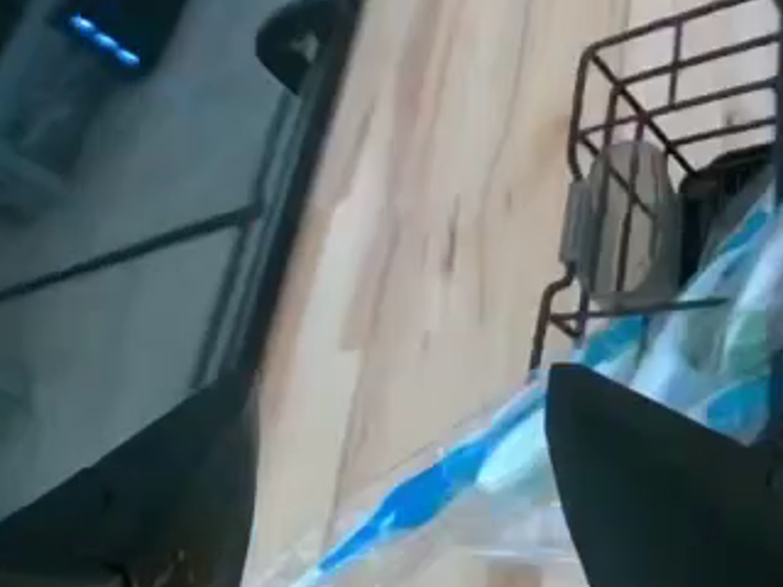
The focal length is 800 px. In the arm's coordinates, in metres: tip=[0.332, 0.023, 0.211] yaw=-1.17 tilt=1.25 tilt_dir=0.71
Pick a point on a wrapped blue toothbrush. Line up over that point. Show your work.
Wrapped blue toothbrush: at (703, 328)
Going straight down, the gripper lands: below the picture
Offset right in the picture ≈ 0.013 m
Offset up in the picture ≈ 0.073 m
Picture right, in the arm's axes = (cos(yaw), sin(yaw)) = (cos(-1.17), sin(-1.17)) = (0.390, -0.921)
Picture up, in the arm's axes = (-sin(yaw), cos(yaw)) = (0.921, 0.390)
Move = offset right × picture right + offset up × picture up = 0.013 × (0.390, -0.921) + 0.073 × (0.921, 0.390) = (0.072, 0.016) m
Target = tip + move = (0.332, 0.023) + (0.072, 0.016) = (0.404, 0.039) m
Length of the move = √(0.072² + 0.016²) = 0.074 m
Lined up before the move (within 0.02 m)? 0.074 ≥ 0.02, so no
